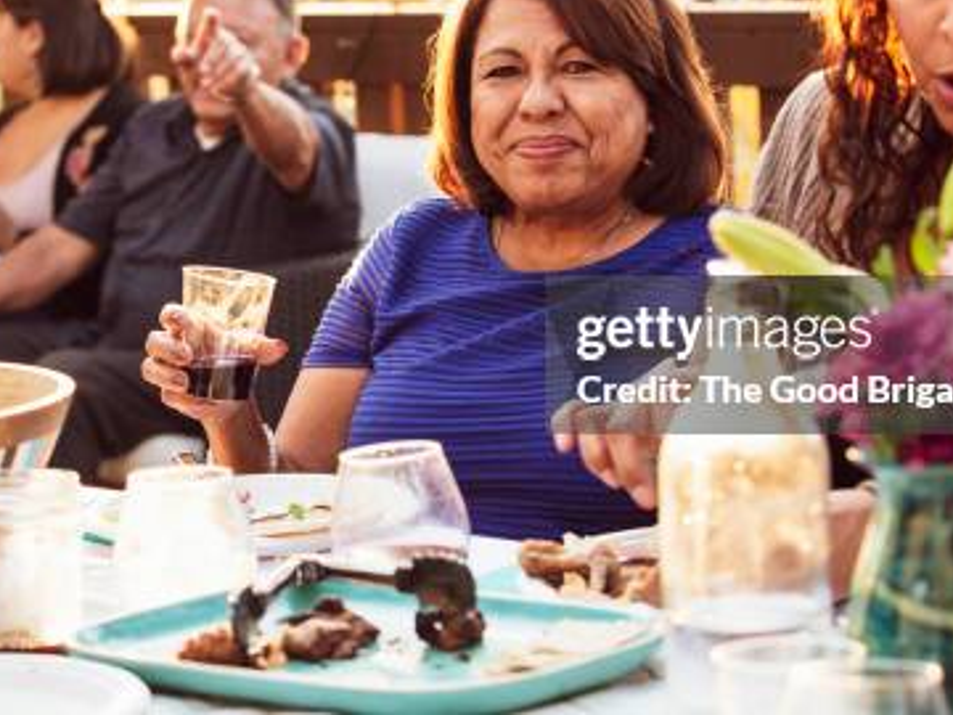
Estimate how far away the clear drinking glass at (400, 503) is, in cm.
179.4
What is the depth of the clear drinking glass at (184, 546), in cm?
181.3
